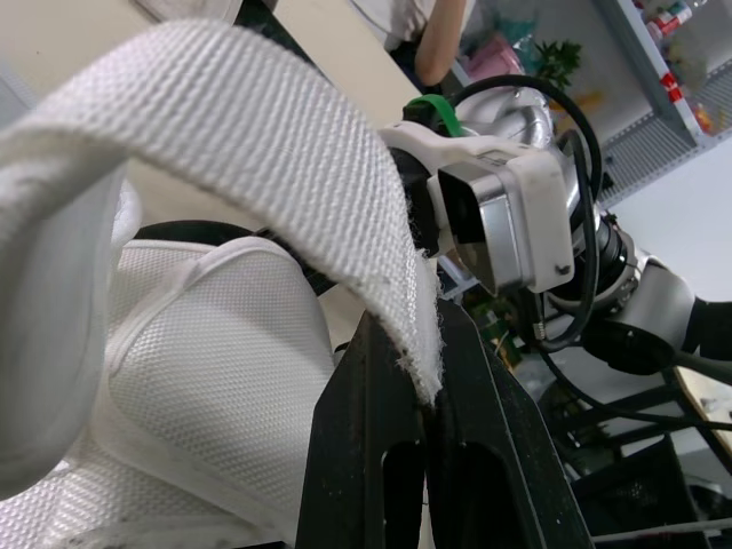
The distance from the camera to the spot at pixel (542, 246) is 14 centimeters.
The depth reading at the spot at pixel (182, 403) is 10 centimeters.
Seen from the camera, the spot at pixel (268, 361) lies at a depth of 12 centimeters.
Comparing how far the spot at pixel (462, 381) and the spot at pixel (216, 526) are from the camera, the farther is the spot at pixel (216, 526).
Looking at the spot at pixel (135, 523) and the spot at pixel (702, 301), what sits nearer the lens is the spot at pixel (135, 523).
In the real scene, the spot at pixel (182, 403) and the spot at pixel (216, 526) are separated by 3 centimeters, point to point.
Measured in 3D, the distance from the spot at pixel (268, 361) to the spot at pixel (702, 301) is 32 centimeters.
